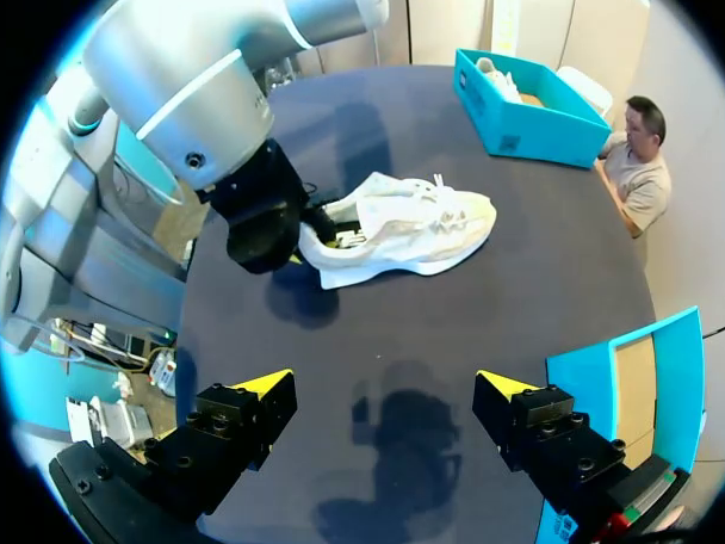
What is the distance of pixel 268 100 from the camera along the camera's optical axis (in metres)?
0.718

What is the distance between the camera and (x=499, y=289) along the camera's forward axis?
329 mm

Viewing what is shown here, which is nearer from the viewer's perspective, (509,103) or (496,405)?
(496,405)

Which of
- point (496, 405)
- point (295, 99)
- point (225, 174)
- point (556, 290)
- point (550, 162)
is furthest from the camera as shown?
point (295, 99)

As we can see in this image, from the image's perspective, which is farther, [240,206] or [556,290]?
[556,290]

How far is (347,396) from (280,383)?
0.241 m

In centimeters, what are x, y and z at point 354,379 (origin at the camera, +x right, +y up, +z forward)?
(-1.2, -14.5, 31.6)

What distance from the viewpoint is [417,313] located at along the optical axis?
1.109 ft

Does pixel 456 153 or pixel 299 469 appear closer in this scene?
pixel 299 469

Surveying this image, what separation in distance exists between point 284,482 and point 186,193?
2430 mm

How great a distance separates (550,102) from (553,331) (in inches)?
27.10

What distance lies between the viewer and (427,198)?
0.300 meters

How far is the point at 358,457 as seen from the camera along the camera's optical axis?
271 mm

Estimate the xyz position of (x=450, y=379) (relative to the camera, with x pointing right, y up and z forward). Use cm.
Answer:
(11.3, -14.2, 29.4)

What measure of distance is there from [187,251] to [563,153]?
149.8cm

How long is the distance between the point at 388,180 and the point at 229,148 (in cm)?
20.6

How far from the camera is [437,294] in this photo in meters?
0.344

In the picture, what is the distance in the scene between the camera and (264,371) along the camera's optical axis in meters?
0.340

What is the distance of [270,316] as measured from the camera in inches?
14.73

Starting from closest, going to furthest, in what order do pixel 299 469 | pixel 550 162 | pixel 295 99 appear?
pixel 299 469, pixel 550 162, pixel 295 99

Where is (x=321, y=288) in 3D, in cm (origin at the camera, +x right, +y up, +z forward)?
(-6.3, -2.4, 37.9)

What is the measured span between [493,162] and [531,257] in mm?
221

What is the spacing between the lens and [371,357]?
32.5 cm
